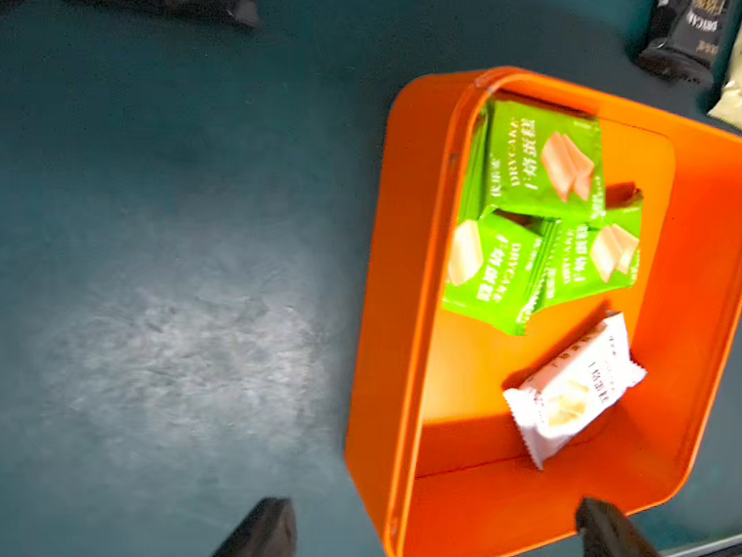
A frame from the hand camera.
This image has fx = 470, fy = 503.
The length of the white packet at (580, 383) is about 7.6 centimetres.
